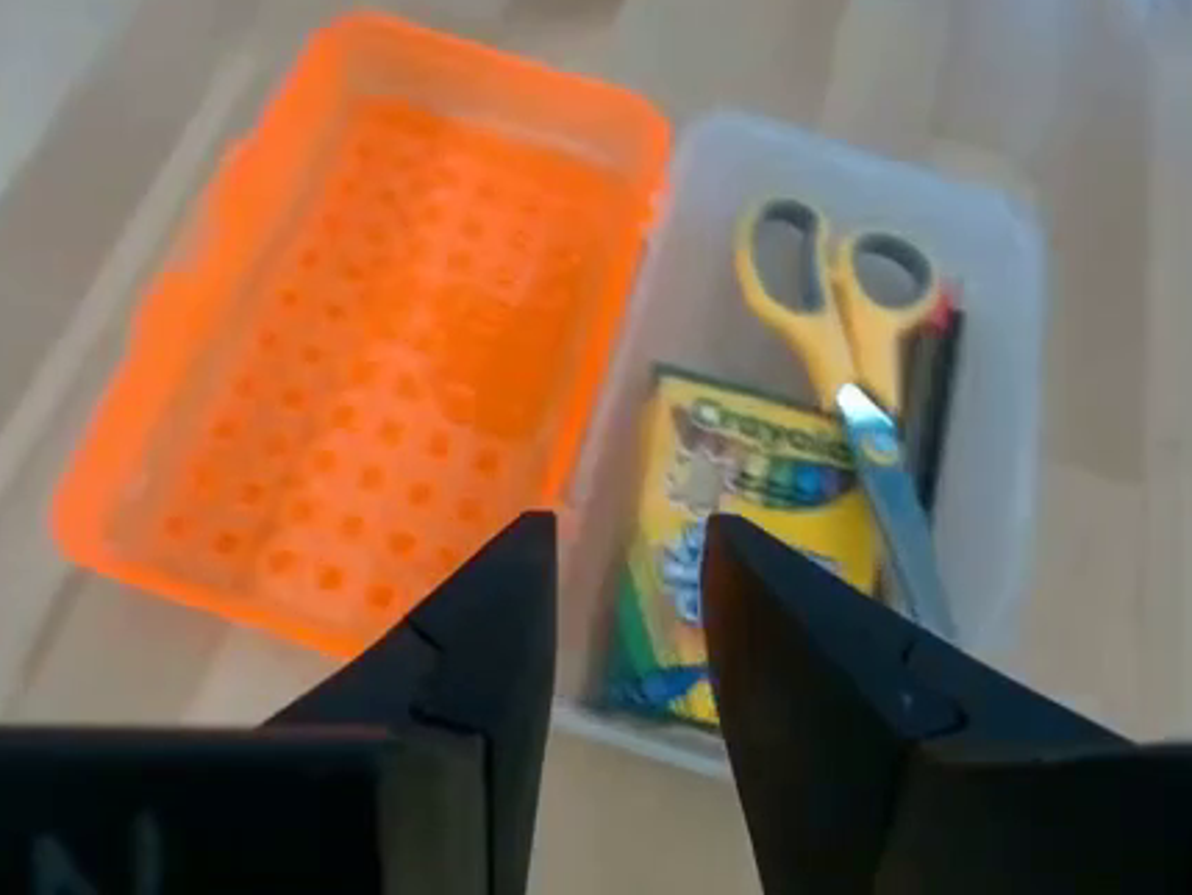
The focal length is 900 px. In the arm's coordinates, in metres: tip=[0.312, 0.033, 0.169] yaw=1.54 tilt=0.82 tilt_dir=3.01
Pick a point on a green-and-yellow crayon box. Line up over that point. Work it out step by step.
Green-and-yellow crayon box: at (748, 454)
Going straight down, the gripper lands at: (522, 733)
Gap right in the image: about 0.063 m
Gap up in the image: about 0.074 m
Image right, in the arm's axes = (cos(yaw), sin(yaw)) = (cos(1.54), sin(1.54)) = (0.031, 1.000)
Image up, in the arm's axes = (-sin(yaw), cos(yaw)) = (-1.000, 0.031)
Move = gap right * image right + gap up * image up = 0.063 * (0.031, 1.000) + 0.074 * (-1.000, 0.031) = (-0.072, 0.065) m
Goal = tip + move = (0.312, 0.033) + (-0.072, 0.065) = (0.240, 0.098) m
Length of the move = sqrt((-0.072)^2 + 0.065^2) = 0.097 m
Already lined up (within 0.02 m)? 0.097 >= 0.02, so no
